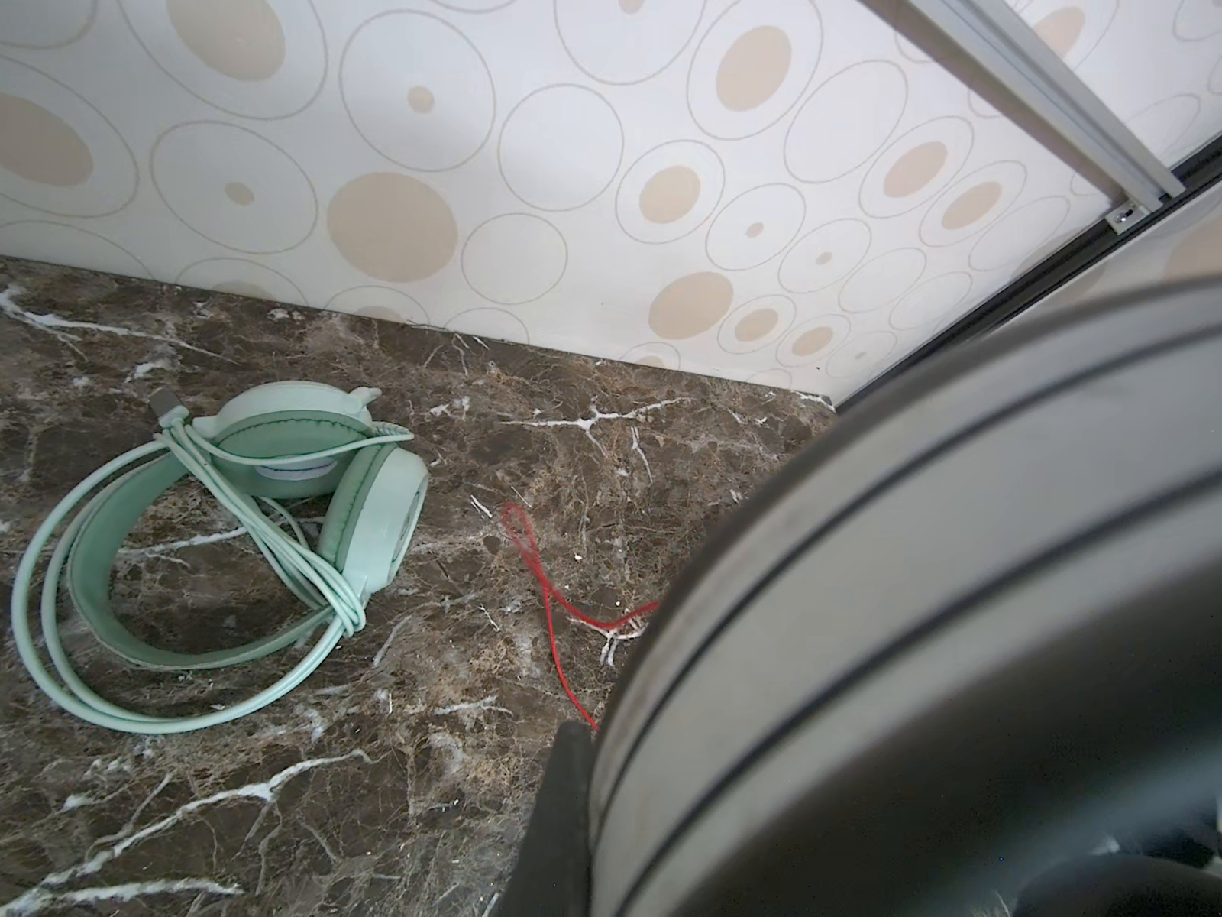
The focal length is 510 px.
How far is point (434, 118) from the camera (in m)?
0.378
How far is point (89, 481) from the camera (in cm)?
31.4
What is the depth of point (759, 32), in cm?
37.2
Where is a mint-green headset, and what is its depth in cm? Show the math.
Position in the image: (271, 450)
Endpoints: (117, 457), (332, 648)
Size in pixels = sqrt((332 - 117)^2 + (648 - 457)^2) = 288 px
Real size: about 17.6 cm
Depth = focal length * real size / size in pixels = 510 * 17.6 / 288 = 31.2 cm
